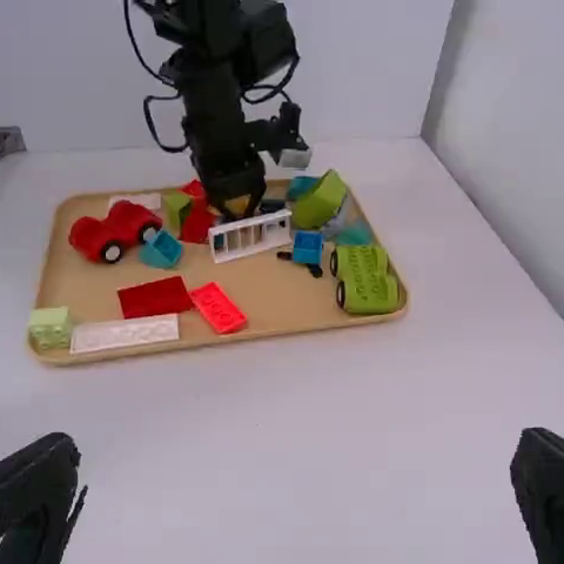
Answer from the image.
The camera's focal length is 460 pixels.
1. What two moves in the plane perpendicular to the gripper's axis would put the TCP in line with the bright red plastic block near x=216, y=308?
8.0 centimeters left and 14.7 centimeters down
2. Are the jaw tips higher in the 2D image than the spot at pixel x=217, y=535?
yes
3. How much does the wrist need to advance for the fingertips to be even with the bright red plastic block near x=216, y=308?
33.4 centimeters
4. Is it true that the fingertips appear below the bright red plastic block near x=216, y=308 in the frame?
yes
